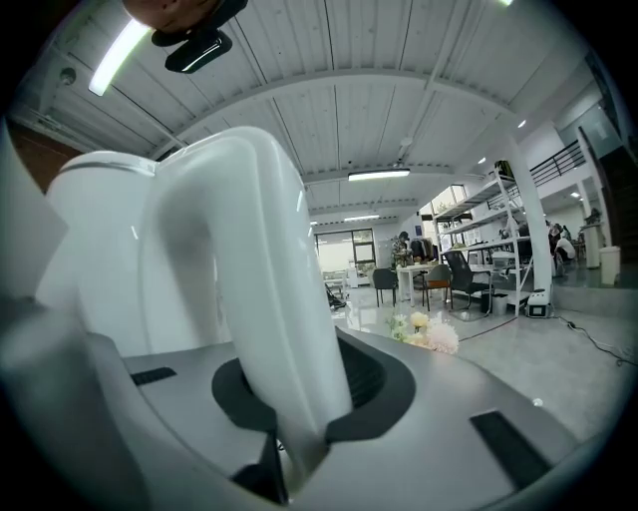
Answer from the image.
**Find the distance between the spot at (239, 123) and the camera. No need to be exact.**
The camera is 5 ft from the spot at (239, 123).

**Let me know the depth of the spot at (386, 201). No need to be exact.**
Looks like 15 ft.

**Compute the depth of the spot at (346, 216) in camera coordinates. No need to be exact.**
Depth: 16 ft.

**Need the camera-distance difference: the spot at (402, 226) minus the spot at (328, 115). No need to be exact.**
By about 11 ft.

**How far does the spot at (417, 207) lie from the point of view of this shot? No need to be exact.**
Maybe 14 ft.

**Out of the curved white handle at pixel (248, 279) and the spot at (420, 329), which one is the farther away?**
The spot at (420, 329) is the more distant one.

